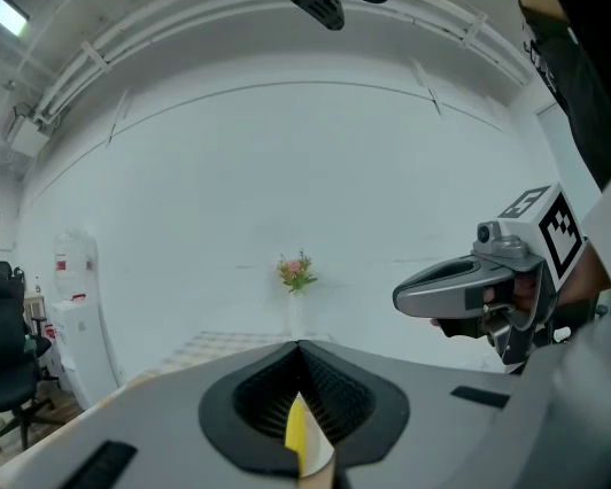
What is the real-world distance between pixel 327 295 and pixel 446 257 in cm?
66.9

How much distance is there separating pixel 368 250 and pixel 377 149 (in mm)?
537

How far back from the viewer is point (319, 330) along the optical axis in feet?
2.401

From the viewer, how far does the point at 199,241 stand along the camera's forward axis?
2.521 feet

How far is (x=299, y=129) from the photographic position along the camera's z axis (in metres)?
0.834

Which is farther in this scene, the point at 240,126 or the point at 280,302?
the point at 240,126

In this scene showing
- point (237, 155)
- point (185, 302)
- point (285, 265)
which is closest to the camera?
point (285, 265)

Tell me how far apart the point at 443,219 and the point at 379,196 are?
397mm

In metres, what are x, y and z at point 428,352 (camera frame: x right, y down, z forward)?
(0.687, 0.573, 0.739)

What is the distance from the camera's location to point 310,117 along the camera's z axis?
2.769ft

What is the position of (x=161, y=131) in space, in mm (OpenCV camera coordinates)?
(-926, -777, 828)

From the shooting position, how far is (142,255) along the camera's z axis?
75.6cm

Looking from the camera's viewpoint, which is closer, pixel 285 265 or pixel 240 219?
pixel 285 265

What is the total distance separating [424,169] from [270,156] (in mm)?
826

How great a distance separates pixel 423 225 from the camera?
805 millimetres

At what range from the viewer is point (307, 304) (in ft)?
2.446

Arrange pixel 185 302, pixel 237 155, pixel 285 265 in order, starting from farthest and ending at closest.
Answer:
1. pixel 237 155
2. pixel 185 302
3. pixel 285 265

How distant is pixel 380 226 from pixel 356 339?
0.541 metres

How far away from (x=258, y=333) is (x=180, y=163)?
39.95 inches

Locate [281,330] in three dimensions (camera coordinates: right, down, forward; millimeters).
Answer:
(-105, 392, 732)

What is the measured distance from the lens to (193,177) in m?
0.800

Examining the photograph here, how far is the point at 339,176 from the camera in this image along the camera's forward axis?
0.812 metres

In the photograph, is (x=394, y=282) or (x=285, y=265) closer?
(x=285, y=265)
